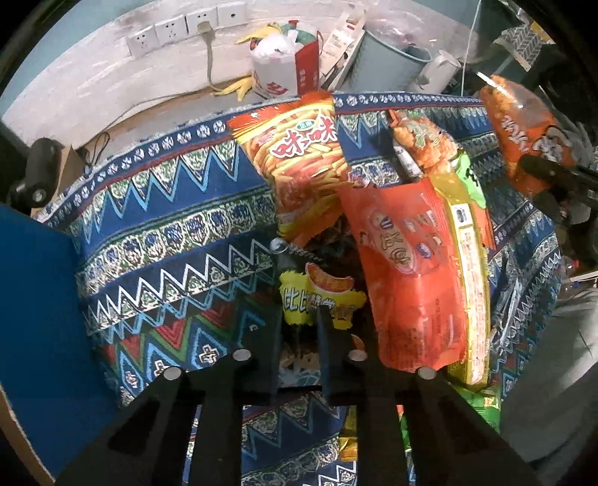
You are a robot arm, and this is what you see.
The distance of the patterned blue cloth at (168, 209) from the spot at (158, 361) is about 4 inches.
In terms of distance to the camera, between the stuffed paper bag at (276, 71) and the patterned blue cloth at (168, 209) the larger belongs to the stuffed paper bag.
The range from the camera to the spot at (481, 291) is 5 inches.
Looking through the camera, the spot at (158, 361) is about 5 inches away.
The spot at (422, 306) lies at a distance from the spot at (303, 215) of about 4 inches.
